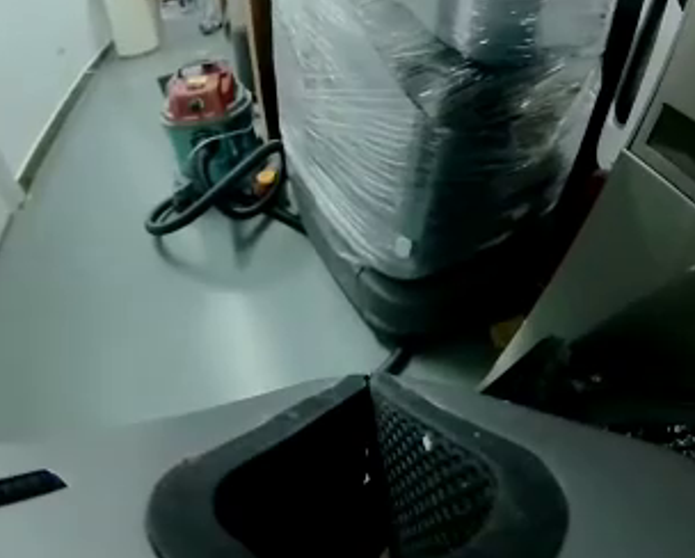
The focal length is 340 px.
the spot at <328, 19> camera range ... 18.1 inches
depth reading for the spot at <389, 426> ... 4.0 inches
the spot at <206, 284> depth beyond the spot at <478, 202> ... 16.9 inches
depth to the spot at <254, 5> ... 37.0 inches
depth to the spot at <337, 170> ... 25.6 inches
